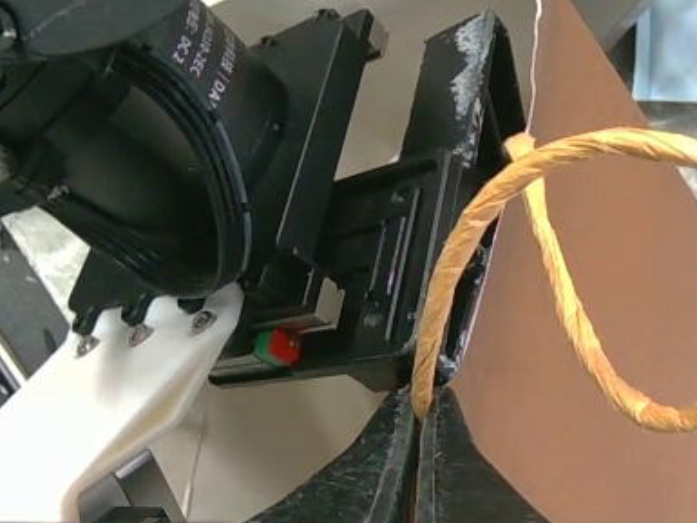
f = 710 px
Now determine: the spot at (58,304) or the spot at (386,241), which is farther from the camera? Answer in JSON.
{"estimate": "spot at (58,304)"}
How much distance separates the camera from the spot at (531,38)? Give it in centimetres. A rough figure will do. Answer in JSON.
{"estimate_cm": 20}
Between the spot at (429,189) and the spot at (639,29), which is at greater depth? Answer in JSON.
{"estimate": "spot at (639,29)"}
Camera distance of the spot at (252,214)? Give it in centimetres. A rough figure will do. Answer in JSON.
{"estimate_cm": 15}
From where this photo was taken, how far away is the spot at (42,505)? Give it in centimetres. A rough figure will do. Answer in JSON.
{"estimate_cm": 13}
